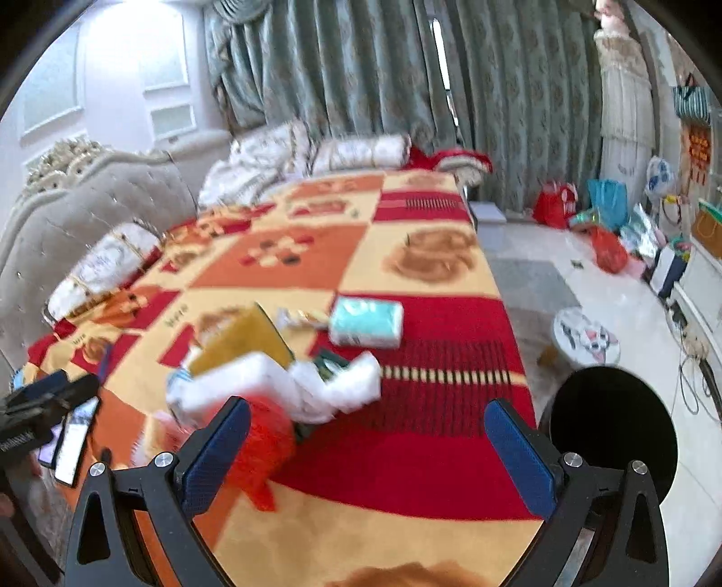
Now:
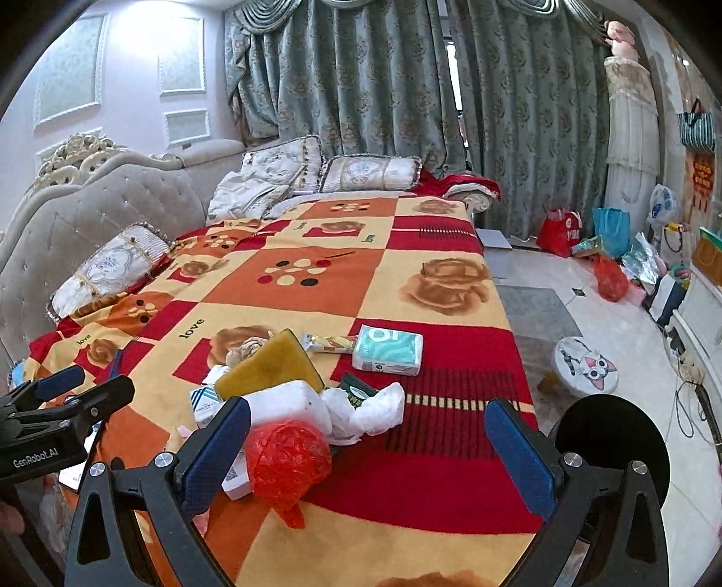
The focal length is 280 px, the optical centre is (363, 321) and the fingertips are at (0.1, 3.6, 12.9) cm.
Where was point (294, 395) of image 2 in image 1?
[252, 368]
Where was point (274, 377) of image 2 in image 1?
[242, 353]
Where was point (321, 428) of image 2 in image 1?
[284, 404]
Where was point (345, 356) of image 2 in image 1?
[323, 331]
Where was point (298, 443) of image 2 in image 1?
[256, 419]
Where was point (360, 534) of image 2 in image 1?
[334, 518]
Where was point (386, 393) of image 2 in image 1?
[358, 366]
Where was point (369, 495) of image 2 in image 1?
[344, 476]
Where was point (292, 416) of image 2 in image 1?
[249, 389]
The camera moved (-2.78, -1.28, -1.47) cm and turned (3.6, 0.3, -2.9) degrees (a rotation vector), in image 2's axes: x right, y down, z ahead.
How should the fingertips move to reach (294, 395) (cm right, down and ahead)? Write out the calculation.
Same point in image 1: (252, 368)
Lens distortion: too large to triangulate
Estimated depth ≈ 19.0 cm
Right of the camera ≈ -4.9 cm
Down from the camera ≈ 5.3 cm
From the fingertips = (right, down, depth) − fingertips = (-4.9, 5.3, 19.0) − (0.1, 3.6, 12.9) = (-5.0, 1.7, 6.1) cm
Would the fingertips close on that exact spot? no
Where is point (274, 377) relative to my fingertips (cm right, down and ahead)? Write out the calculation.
Same point in image 1: (242, 353)
Lens distortion: too large to triangulate
Estimated depth ≈ 23.8 cm
Right of the camera ≈ -7.9 cm
Down from the camera ≈ 5.0 cm
From the fingertips = (right, down, depth) − fingertips = (-7.9, 5.0, 23.8) − (0.1, 3.6, 12.9) = (-8.0, 1.4, 10.9) cm
Would the fingertips close on that exact spot? no
